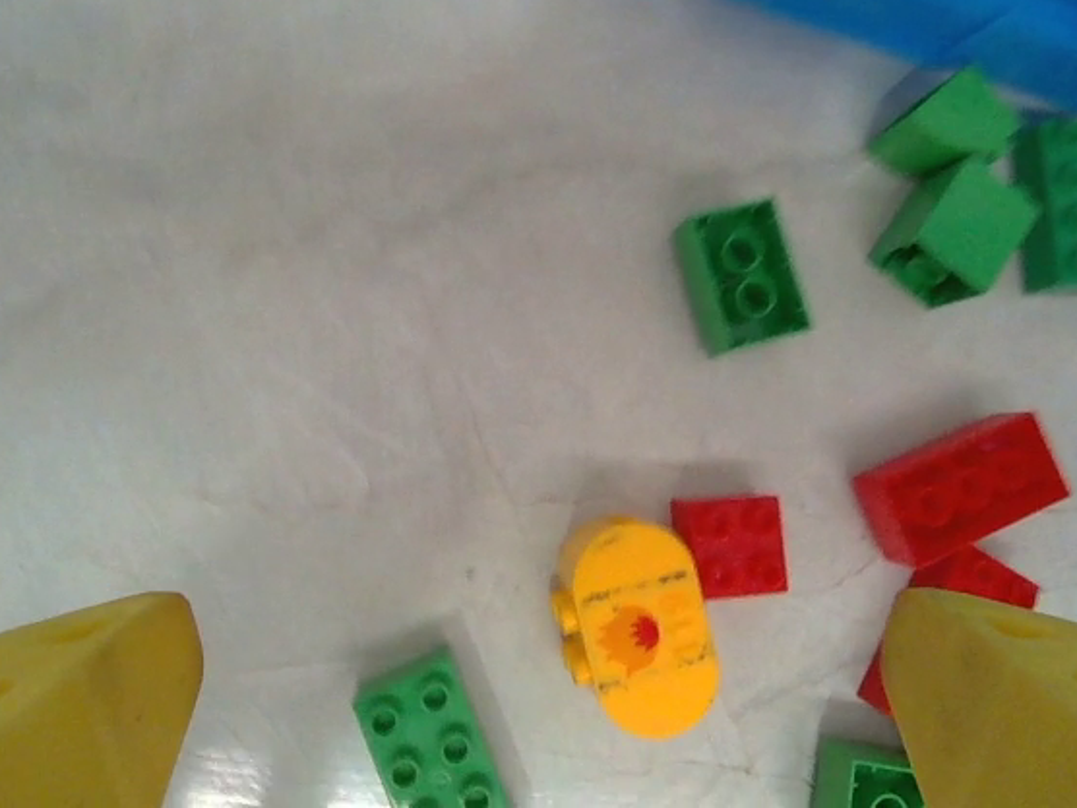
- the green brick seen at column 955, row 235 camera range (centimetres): 25.7
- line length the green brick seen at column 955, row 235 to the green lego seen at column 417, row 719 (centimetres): 23.6
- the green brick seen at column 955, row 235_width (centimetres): 4.2
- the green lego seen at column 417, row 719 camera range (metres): 0.229
